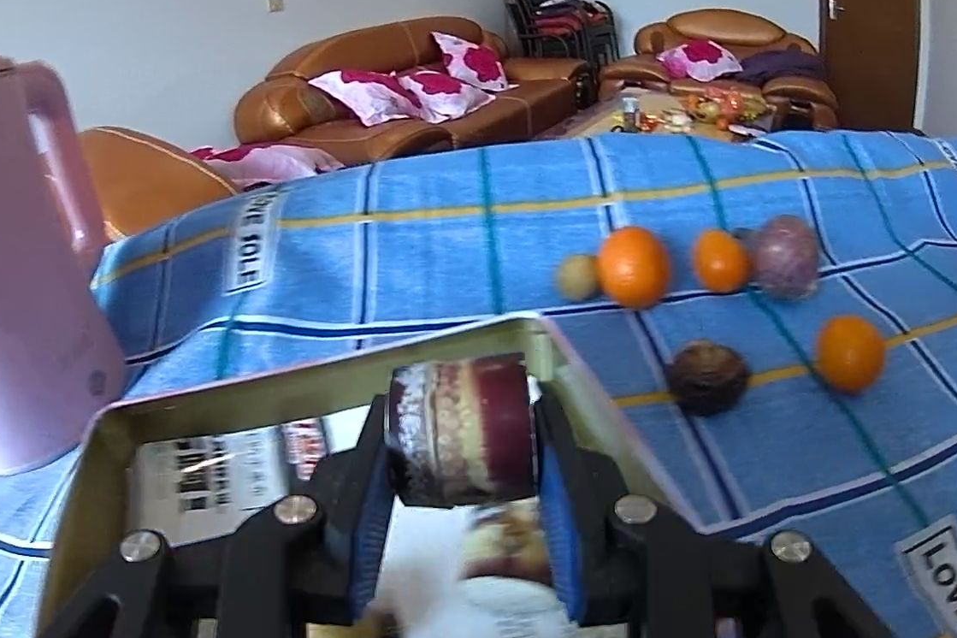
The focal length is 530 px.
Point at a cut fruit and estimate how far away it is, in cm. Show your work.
Pixel: (459, 428)
Edge pixels: (386, 440), (534, 426)
Span in the image = √((534 − 386)² + (440 − 426)²) = 149 px
Physical span ≈ 2.9 cm
Depth = focal length × physical span ÷ span in the image = 530 × 2.9 ÷ 149 = 10.3 cm
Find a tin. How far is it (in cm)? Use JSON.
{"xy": [86, 489], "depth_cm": 15.2}
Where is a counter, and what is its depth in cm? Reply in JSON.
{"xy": [779, 505], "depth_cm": 15.9}
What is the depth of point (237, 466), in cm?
20.1
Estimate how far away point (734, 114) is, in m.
1.696
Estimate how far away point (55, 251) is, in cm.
22.7
